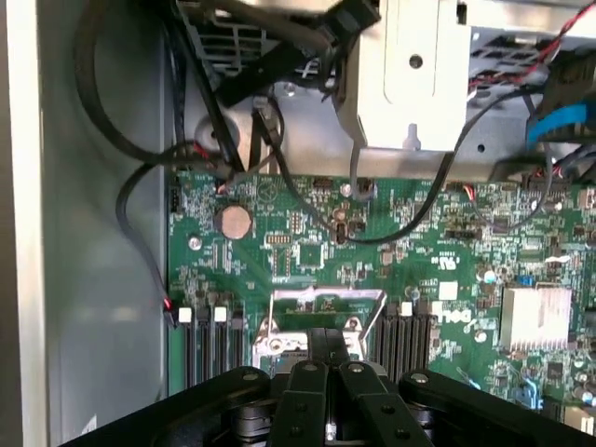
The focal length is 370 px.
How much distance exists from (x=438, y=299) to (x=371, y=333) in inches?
2.04

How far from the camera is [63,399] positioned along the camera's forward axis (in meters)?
0.108

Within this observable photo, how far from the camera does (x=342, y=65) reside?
167 millimetres

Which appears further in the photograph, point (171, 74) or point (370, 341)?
point (370, 341)

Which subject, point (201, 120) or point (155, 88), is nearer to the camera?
point (155, 88)

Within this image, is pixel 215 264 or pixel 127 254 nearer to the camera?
pixel 127 254

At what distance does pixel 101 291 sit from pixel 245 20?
0.113m

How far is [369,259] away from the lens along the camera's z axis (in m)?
0.241

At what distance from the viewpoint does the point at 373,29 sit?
14.8 centimetres

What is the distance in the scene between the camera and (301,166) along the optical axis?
24.4 centimetres

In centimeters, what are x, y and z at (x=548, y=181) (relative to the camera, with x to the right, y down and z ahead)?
(15.4, -2.8, 22.2)

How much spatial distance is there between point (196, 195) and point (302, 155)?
7.3 cm

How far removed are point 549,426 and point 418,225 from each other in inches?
6.82

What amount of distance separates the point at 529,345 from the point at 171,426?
0.825ft

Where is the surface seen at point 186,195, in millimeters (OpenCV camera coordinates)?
(-68, -20, 224)

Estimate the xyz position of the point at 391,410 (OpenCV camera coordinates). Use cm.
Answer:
(2.1, 4.1, 8.2)

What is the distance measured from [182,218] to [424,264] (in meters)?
0.159

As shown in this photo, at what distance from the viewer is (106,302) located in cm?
14.0

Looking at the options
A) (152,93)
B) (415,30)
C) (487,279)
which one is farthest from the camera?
(487,279)

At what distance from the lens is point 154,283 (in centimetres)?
20.4

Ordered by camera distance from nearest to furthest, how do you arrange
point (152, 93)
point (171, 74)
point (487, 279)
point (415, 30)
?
point (415, 30)
point (152, 93)
point (171, 74)
point (487, 279)

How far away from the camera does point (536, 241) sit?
9.99 inches

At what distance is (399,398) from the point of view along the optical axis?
0.087m
